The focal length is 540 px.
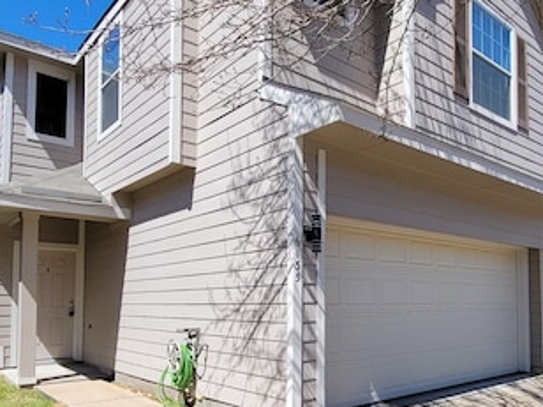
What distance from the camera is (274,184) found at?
5772mm

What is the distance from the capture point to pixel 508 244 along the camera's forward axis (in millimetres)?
8692

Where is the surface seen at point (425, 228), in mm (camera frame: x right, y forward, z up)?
(2107, 7130, -342)

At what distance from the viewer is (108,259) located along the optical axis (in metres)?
9.86

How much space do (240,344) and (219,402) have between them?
0.85 metres

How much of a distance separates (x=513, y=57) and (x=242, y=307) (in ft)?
21.4

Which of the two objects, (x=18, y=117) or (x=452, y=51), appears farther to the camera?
(x=18, y=117)

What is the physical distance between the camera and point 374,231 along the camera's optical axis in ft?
22.3

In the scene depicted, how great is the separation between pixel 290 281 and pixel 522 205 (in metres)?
5.46

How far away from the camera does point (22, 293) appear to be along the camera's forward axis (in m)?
8.32

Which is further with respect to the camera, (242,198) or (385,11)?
(385,11)

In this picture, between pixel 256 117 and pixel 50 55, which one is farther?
pixel 50 55

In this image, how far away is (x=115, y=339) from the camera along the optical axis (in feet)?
30.4

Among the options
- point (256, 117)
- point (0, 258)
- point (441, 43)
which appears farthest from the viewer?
point (0, 258)

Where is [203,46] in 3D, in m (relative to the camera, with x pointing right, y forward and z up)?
(-0.82, 7.16, 1.98)

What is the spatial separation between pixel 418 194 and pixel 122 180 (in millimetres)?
4455

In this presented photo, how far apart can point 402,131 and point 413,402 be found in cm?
353

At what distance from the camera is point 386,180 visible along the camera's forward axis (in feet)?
21.8

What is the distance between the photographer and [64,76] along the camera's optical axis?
1146 cm

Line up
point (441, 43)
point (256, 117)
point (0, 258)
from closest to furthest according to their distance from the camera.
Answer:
point (256, 117) → point (441, 43) → point (0, 258)

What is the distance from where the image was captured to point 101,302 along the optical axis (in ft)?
33.0

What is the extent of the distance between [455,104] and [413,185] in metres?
1.50

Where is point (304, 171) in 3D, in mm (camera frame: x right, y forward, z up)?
(366, 5688, 322)
